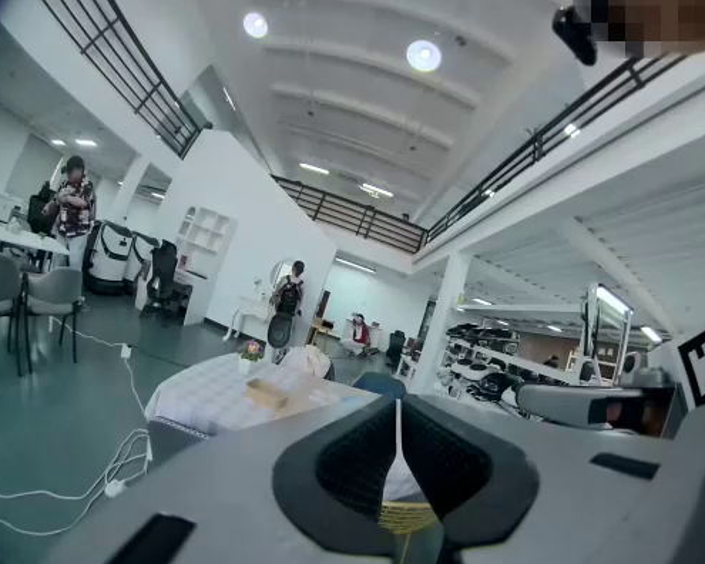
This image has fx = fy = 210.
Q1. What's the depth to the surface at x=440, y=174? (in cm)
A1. That's 554.1 cm.

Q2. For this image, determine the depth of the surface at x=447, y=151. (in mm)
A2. The depth is 5262 mm.

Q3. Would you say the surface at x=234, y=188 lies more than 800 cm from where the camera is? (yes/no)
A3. no

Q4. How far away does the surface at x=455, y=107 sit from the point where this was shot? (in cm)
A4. Somewhere near 394.6 cm.

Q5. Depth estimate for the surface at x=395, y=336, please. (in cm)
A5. Estimated at 575.7 cm.

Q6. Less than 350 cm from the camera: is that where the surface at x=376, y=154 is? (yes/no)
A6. no

